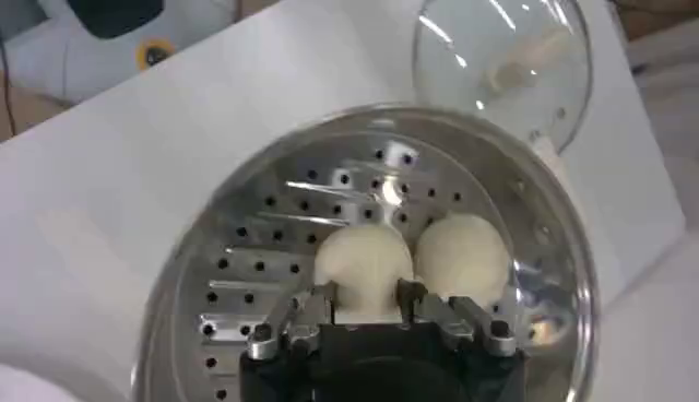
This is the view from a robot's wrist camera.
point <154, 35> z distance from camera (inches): 29.8
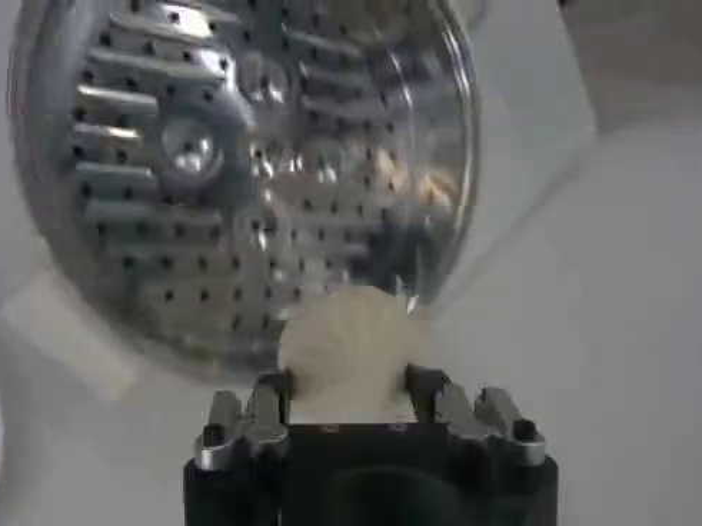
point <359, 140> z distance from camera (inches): 14.8
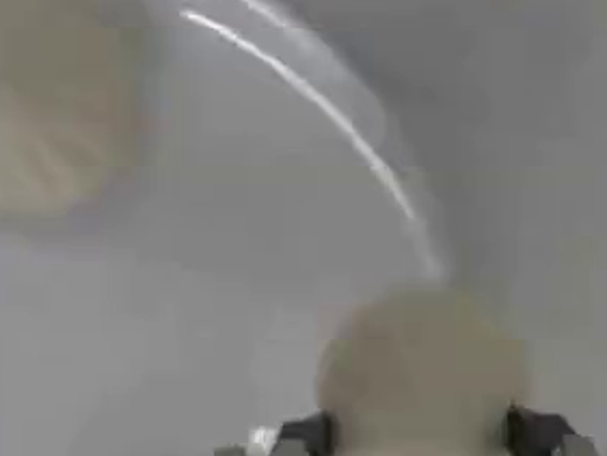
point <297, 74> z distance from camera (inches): 11.0
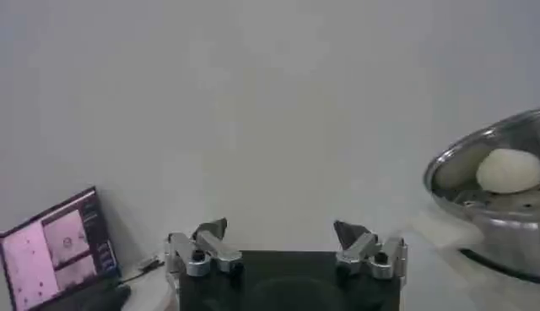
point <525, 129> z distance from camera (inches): 16.4
